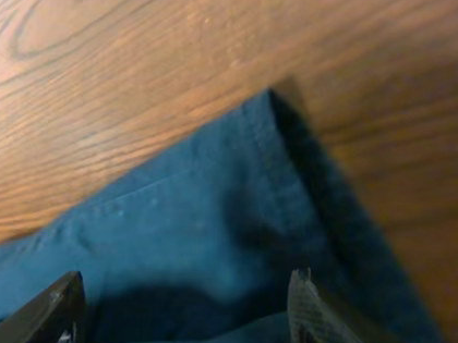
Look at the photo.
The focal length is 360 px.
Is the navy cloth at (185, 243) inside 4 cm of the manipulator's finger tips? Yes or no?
No.

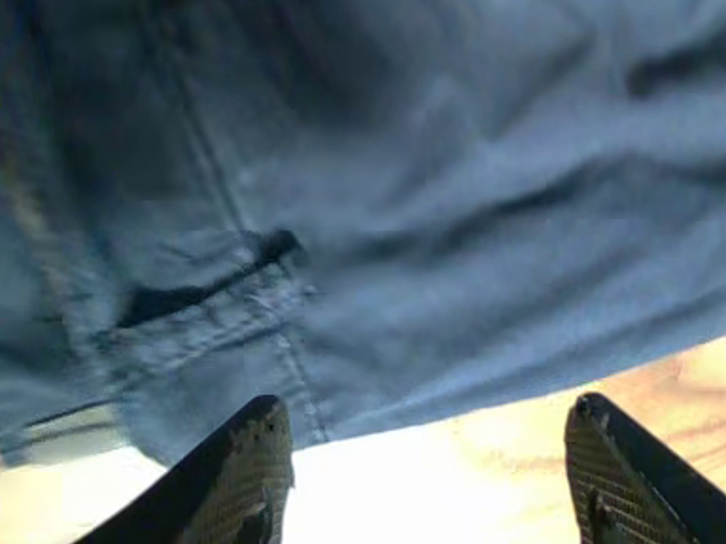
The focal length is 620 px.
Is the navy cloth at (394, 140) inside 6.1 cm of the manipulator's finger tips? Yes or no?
No.

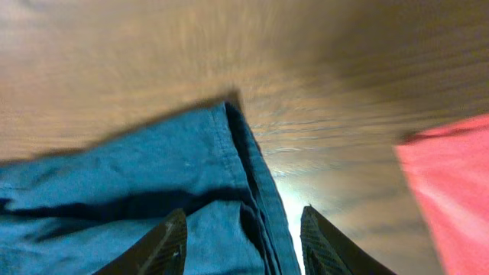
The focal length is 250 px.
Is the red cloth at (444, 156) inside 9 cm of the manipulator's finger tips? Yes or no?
No.

